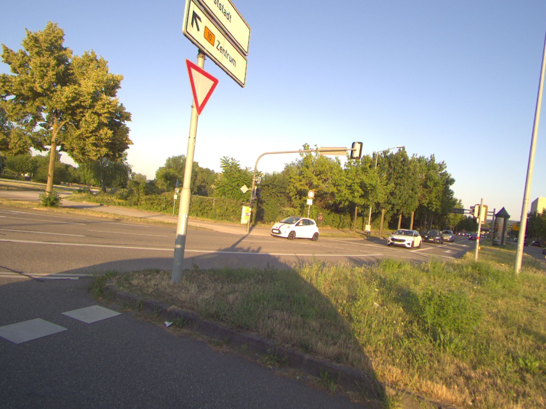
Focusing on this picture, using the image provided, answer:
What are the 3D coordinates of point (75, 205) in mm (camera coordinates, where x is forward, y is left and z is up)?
(24508, 14370, -73)

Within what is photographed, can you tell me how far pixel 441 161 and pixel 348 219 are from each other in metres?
22.2

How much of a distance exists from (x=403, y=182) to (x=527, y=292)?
110 ft

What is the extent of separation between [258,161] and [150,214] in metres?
9.36

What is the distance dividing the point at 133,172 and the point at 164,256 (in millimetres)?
46919

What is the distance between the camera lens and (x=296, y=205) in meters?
35.4

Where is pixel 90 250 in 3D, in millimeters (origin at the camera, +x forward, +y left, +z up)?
(8363, 4539, -1115)

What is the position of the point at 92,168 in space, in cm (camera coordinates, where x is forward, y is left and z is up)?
(4726, 2522, 479)

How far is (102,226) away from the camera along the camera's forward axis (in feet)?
50.0

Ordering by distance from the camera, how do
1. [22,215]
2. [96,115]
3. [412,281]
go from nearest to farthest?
[412,281] < [22,215] < [96,115]

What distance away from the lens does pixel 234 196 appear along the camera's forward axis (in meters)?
31.8

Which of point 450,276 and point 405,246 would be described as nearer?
point 450,276

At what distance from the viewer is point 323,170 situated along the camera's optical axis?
33506 mm

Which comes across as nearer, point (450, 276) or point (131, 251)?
point (131, 251)

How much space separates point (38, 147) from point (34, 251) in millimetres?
17067

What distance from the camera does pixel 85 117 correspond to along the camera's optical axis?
18.7 m

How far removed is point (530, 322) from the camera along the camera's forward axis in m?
5.73

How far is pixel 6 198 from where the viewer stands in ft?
75.6

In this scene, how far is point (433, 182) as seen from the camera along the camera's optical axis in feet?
177

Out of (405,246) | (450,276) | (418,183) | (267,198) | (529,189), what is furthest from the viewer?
(418,183)

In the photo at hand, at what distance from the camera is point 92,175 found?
50903mm

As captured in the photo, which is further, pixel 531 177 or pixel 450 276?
pixel 531 177

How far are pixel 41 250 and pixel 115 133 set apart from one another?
1657cm
